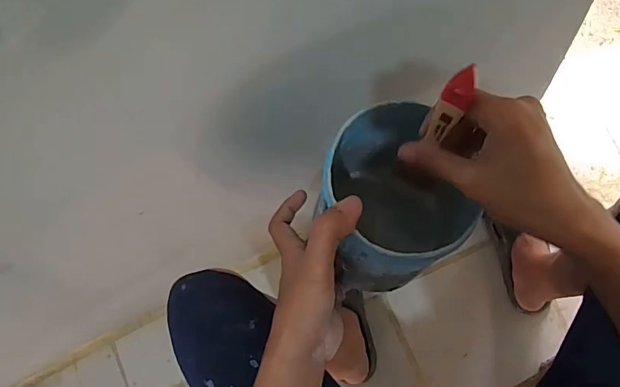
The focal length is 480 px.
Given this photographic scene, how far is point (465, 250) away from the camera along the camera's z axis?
0.876 meters

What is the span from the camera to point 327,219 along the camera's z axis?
0.340 metres

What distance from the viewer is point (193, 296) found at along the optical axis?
0.417 m

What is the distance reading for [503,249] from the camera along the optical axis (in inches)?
32.74

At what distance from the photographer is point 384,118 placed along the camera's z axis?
0.411 m

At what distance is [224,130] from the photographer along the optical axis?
0.496m

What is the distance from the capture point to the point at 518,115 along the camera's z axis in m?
0.290

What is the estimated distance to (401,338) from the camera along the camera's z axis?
86.2cm

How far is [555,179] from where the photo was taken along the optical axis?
0.283 m
